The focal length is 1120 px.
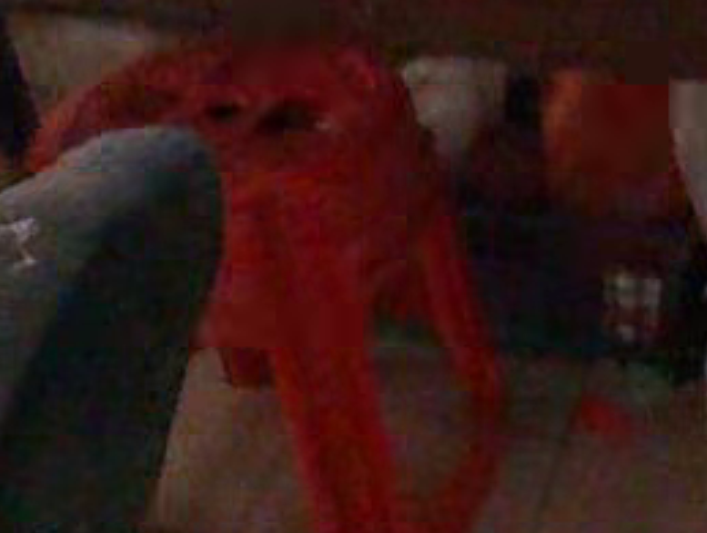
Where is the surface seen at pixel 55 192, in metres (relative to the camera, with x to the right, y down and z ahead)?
(-0.021, -0.005, 0.082)

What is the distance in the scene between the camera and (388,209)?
80.0 centimetres

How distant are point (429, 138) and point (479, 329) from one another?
0.200 metres

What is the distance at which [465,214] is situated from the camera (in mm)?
1085

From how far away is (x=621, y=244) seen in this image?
1033 mm

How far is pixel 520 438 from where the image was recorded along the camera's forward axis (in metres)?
1.100

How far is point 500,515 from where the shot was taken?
3.415 feet

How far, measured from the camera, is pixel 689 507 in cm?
100.9

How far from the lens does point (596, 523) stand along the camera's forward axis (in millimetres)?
1014

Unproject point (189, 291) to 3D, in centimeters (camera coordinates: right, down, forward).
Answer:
(-1.3, 0.2, 9.6)

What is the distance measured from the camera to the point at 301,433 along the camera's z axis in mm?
802

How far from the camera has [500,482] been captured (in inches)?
42.11

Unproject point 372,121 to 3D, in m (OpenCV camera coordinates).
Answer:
(0.015, -0.103, 0.788)
